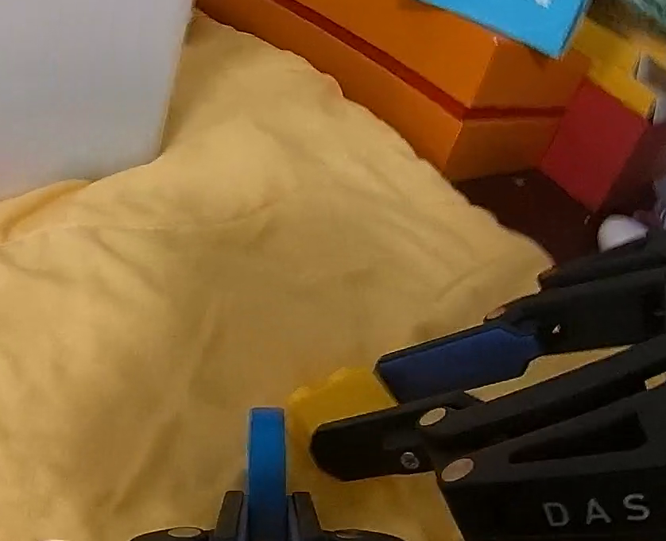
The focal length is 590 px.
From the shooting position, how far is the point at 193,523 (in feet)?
0.508

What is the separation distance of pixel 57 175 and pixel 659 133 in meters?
0.406

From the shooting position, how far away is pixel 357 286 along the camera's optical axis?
9.68 inches

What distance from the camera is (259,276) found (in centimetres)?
23.4

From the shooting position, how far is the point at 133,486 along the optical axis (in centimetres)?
15.8

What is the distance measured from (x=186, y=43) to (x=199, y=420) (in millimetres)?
314

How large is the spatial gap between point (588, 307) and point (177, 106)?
249 millimetres

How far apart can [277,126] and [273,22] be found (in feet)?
0.559

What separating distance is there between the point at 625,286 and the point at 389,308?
106 millimetres

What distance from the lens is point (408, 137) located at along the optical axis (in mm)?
371

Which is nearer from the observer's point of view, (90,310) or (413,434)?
(413,434)

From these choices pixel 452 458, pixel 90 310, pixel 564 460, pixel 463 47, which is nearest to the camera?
pixel 564 460

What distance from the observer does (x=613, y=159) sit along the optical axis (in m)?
0.394

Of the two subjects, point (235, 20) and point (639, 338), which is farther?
point (235, 20)

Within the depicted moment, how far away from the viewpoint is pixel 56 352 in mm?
181

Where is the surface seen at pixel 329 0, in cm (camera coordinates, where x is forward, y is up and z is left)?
(38.6, 19.0, -0.2)

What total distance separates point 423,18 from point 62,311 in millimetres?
264

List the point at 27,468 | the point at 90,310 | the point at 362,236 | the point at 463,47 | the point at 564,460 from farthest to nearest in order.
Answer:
the point at 463,47 > the point at 362,236 > the point at 90,310 > the point at 27,468 > the point at 564,460

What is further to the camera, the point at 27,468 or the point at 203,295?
the point at 203,295

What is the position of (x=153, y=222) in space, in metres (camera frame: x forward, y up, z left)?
(0.240, 0.021, 0.074)

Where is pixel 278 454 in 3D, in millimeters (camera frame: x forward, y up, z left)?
(143, -46, 13)

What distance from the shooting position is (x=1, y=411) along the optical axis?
16.0cm

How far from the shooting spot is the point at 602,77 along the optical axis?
1.259 ft
